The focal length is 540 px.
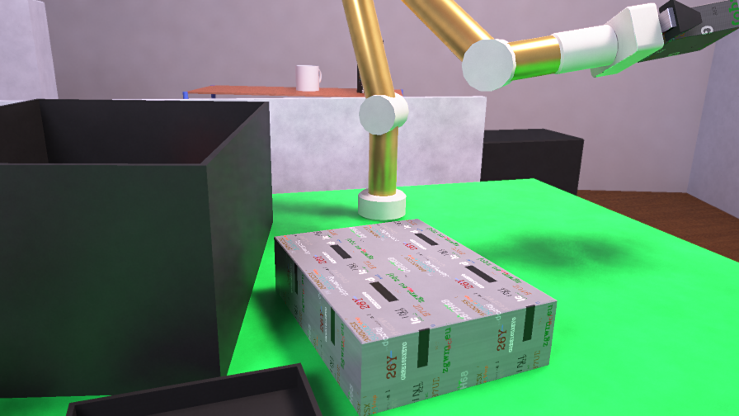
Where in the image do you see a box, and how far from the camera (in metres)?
(409, 312), 0.400 metres

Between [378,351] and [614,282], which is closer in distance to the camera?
[378,351]

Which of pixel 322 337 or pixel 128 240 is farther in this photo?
pixel 322 337

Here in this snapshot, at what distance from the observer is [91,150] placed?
0.73 m

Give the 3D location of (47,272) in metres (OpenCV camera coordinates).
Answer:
(-0.215, 0.043, 0.364)

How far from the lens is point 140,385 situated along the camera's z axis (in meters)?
0.39

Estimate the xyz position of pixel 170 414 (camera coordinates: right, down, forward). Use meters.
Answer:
(-0.136, 0.141, 0.370)

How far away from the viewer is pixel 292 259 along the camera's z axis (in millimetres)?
495

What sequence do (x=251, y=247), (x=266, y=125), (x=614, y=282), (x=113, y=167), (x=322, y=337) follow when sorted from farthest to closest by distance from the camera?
1. (x=266, y=125)
2. (x=614, y=282)
3. (x=251, y=247)
4. (x=322, y=337)
5. (x=113, y=167)

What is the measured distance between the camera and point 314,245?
1.733ft

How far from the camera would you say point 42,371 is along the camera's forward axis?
15.13 inches

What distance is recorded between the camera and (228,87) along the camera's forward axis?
2019 mm

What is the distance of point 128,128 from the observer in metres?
0.72

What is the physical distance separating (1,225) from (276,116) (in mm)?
794

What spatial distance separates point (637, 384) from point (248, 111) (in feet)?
1.80

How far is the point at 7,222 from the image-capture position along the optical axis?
35.2cm

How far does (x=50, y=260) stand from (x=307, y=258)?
0.20 metres

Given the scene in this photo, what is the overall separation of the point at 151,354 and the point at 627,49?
54.7cm
